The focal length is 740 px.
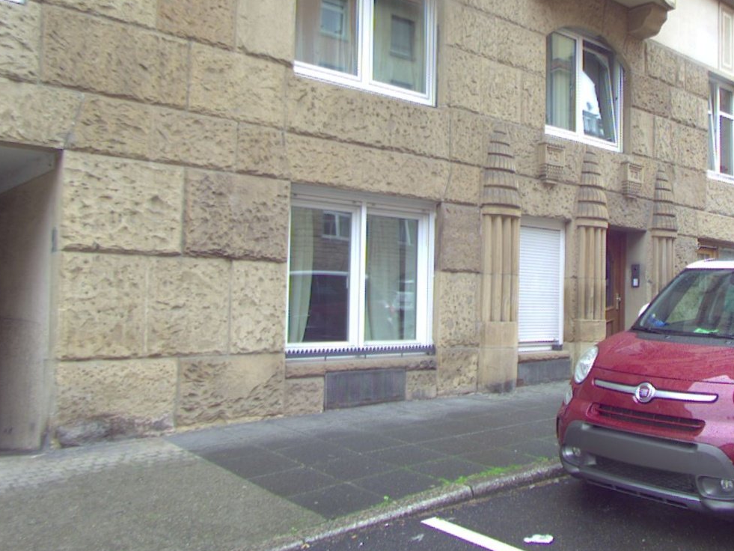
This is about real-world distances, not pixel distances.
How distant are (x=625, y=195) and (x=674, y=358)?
22.2 ft

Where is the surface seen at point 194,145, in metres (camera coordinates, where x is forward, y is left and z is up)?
(6.65, 1.51, 1.10)

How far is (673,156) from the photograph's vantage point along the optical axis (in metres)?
11.5

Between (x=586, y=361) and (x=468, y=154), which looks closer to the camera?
(x=586, y=361)

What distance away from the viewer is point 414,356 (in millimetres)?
8203

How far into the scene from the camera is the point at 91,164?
611 cm

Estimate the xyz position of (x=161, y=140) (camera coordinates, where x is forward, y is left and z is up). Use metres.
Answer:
(6.45, 1.74, 1.11)

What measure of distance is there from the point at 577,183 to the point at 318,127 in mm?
4284

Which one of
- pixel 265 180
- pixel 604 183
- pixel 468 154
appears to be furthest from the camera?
pixel 604 183

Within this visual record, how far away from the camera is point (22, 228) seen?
702cm

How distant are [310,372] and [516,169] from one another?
374 centimetres

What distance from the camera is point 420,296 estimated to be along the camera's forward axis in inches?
336

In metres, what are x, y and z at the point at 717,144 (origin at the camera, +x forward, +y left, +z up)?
(12.91, -6.27, 2.26)

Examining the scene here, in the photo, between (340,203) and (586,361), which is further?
(340,203)

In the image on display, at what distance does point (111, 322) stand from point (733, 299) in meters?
5.26

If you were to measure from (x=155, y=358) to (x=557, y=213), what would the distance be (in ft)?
18.4

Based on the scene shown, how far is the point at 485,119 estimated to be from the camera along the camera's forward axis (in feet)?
29.1

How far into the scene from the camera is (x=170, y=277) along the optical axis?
6.52 m

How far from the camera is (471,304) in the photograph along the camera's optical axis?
8.72m

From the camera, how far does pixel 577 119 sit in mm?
10214

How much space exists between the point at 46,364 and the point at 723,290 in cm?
572

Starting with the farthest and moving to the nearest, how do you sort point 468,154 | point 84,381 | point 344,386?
1. point 468,154
2. point 344,386
3. point 84,381

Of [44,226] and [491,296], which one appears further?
[491,296]
